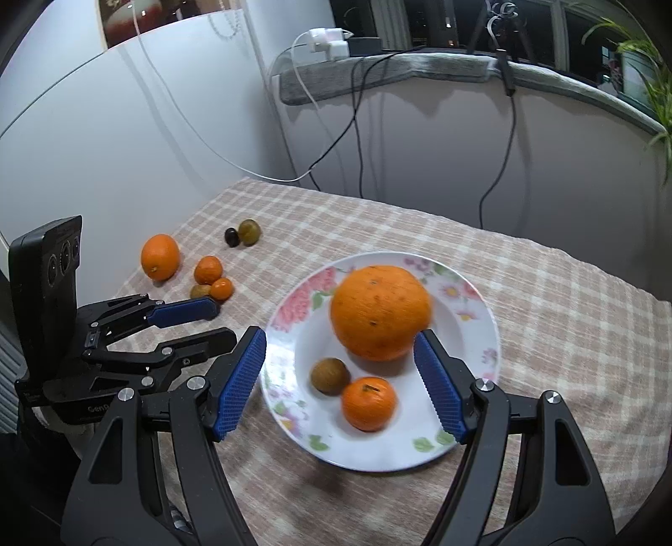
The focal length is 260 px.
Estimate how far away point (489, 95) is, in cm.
26.8
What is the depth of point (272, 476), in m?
0.142
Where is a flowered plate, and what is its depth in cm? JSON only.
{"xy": [299, 334], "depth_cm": 21.1}
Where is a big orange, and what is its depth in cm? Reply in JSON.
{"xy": [381, 305], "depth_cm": 16.2}
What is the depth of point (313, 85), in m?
0.420
